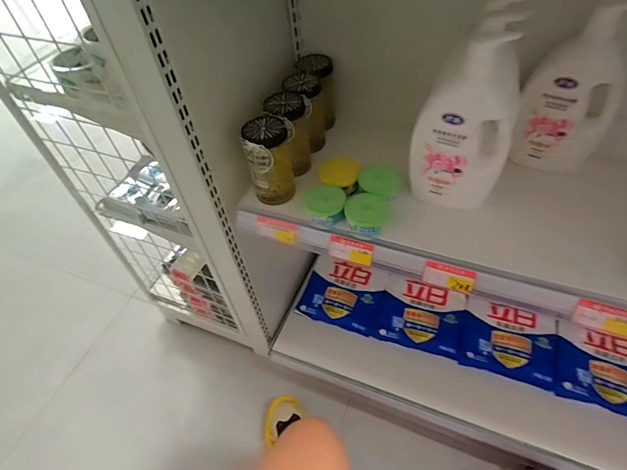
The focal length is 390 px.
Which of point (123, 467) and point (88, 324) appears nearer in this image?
point (123, 467)

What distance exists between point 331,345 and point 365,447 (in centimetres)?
25.0

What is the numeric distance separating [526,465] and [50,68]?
3.884ft

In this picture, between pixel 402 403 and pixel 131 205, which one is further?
pixel 402 403

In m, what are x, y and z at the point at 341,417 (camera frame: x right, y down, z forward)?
(0.071, 0.462, 0.994)

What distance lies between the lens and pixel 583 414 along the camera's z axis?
85.6cm

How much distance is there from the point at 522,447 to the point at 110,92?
106.5cm

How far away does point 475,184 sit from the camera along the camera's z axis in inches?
23.28

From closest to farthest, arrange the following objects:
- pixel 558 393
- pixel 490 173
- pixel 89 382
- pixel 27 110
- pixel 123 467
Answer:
pixel 490 173 → pixel 27 110 → pixel 558 393 → pixel 123 467 → pixel 89 382

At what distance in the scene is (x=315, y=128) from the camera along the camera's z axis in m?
0.702

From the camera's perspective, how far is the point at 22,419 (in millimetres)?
1124

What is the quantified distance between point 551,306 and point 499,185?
0.754 feet

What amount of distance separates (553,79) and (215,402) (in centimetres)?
104.7

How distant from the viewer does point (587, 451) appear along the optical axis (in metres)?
0.841

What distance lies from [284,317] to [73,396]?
0.667m

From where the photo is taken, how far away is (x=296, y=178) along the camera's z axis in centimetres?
67.5

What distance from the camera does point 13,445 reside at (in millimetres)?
1079

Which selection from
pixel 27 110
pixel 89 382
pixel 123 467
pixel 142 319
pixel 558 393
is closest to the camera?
pixel 27 110

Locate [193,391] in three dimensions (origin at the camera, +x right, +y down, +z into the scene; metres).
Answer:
(-0.343, 0.448, 1.121)

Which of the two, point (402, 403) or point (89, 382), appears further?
point (89, 382)

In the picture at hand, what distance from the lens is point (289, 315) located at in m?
1.077

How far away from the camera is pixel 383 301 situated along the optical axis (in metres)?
1.046

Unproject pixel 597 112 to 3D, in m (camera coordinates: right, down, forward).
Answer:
(0.426, -0.184, 0.588)
